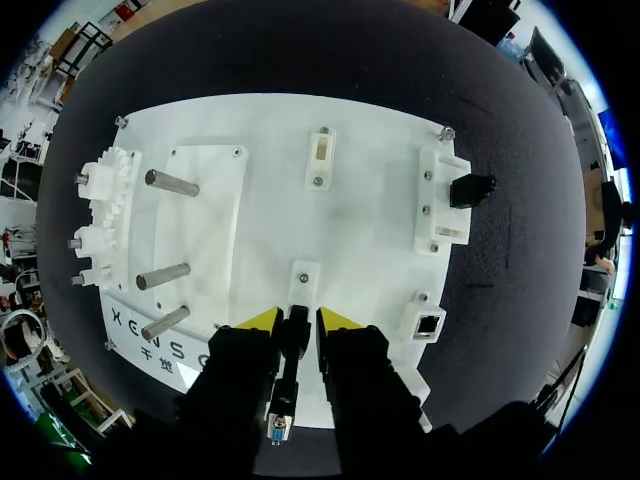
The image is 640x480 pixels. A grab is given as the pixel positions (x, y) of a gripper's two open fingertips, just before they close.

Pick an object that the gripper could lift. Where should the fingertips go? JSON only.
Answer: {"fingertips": [[384, 318], [446, 321]]}

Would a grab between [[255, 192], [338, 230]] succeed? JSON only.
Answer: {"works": false, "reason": "misses"}

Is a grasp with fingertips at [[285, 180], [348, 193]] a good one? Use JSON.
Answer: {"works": false, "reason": "misses"}

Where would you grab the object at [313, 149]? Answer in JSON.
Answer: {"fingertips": [[289, 152], [351, 159]]}

